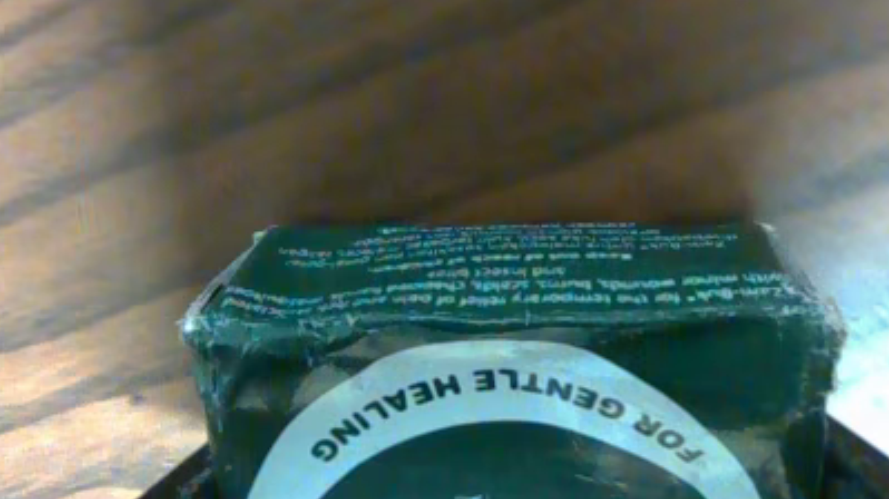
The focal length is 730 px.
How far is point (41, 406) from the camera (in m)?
0.107
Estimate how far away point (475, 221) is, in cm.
9.3
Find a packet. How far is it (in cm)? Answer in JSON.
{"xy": [515, 399], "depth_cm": 6.7}
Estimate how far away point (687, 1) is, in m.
0.083
